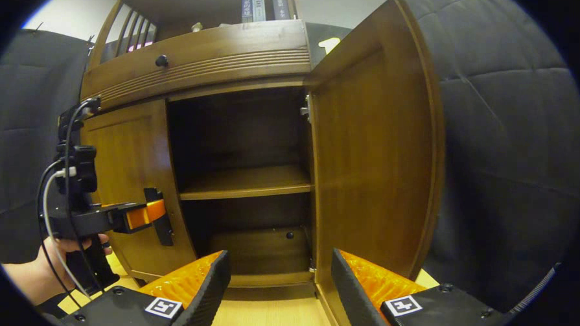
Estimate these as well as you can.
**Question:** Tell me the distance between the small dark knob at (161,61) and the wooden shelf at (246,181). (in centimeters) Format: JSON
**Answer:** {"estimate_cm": 35.7}

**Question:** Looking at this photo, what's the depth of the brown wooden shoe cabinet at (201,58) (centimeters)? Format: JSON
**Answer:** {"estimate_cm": 32.7}

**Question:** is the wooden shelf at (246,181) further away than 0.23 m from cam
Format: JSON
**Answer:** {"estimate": true}

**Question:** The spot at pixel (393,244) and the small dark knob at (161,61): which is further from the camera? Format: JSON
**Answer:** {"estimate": "small dark knob at (161,61)"}

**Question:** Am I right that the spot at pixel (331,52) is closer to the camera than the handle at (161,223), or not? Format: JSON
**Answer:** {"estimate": true}

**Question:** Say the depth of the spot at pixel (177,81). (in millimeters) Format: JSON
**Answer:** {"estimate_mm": 327}

